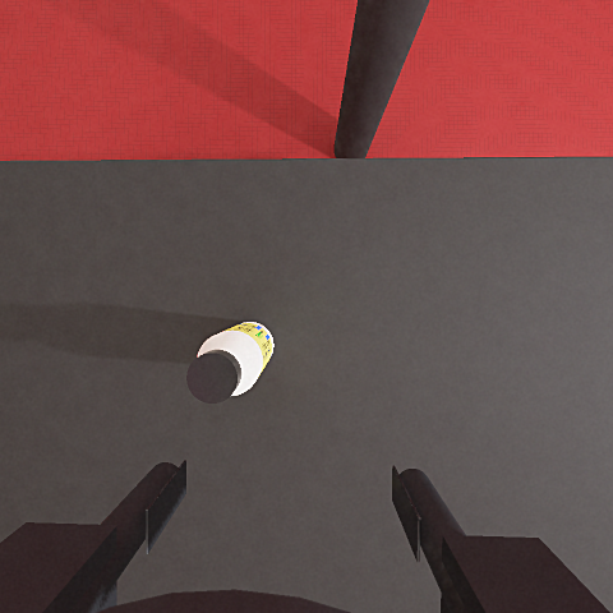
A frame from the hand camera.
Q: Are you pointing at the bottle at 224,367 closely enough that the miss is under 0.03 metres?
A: No.
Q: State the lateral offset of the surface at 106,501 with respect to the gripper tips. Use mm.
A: Left by 193 millimetres.
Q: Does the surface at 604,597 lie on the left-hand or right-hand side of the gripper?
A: Right.
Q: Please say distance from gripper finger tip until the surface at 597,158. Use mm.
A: 396 millimetres.
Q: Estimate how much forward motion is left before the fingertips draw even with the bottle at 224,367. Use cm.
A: 8.6 centimetres.
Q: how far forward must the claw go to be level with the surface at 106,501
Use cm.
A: 22.3 centimetres.
